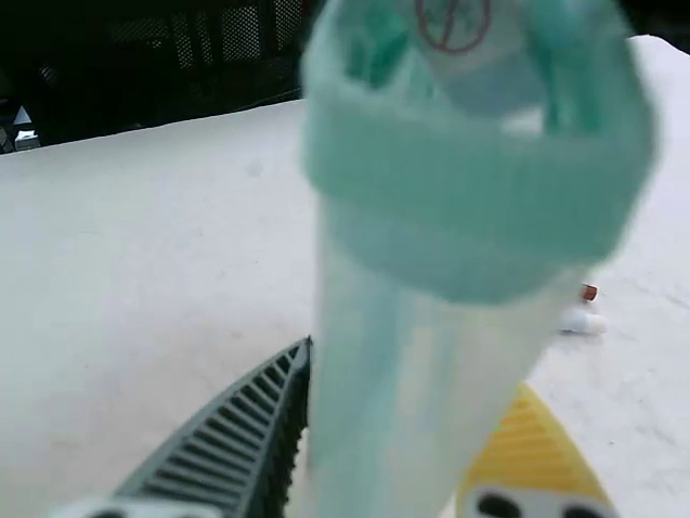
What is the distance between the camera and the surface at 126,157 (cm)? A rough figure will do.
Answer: It's 41 centimeters away.
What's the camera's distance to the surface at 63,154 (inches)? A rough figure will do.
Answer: 16 inches, roughly.
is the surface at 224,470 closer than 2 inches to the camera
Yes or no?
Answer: no
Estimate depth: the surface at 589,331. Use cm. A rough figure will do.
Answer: The surface at 589,331 sits about 28 centimeters away.
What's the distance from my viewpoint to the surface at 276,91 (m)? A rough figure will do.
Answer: Estimated at 0.64 meters.
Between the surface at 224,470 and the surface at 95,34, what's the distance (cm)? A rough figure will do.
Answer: 55 centimeters or so.
